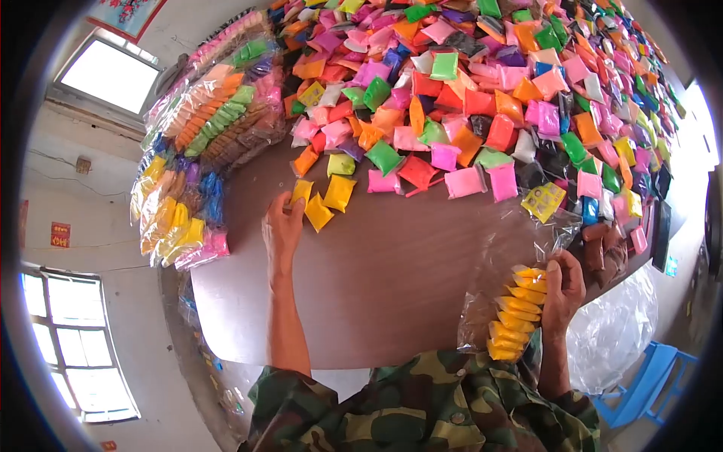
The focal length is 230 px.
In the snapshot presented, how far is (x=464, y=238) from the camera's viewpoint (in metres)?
0.367

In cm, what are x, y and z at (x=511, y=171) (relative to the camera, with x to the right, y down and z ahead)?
(22.4, -8.2, 32.0)

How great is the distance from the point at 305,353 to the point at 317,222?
25.6cm

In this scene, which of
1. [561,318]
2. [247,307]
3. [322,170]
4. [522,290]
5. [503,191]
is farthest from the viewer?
[247,307]

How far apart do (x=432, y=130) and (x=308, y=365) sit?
0.462 meters

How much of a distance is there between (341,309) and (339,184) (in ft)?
0.822

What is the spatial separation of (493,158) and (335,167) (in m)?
0.297

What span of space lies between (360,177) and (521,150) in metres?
0.306

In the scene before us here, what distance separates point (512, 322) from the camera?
0.920 feet

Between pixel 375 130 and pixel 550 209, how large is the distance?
0.336 meters

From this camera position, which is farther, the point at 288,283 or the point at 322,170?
the point at 322,170

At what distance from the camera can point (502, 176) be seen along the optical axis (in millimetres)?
328

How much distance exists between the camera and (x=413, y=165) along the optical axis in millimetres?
393

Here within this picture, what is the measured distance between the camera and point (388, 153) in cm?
38.9

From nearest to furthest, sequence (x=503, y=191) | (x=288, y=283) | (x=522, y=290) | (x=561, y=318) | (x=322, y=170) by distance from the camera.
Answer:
(x=561, y=318), (x=522, y=290), (x=503, y=191), (x=288, y=283), (x=322, y=170)

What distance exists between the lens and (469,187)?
36.5 centimetres

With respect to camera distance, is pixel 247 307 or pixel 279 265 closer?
pixel 279 265

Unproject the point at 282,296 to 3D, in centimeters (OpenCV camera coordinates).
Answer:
(-15.3, 12.6, 35.7)

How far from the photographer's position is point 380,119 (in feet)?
1.285

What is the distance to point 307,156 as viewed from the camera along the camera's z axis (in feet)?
1.552

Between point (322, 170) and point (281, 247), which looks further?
point (322, 170)

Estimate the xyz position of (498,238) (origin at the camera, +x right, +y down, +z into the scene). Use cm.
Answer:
(20.9, 2.6, 34.4)

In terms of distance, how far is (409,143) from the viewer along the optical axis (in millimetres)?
383
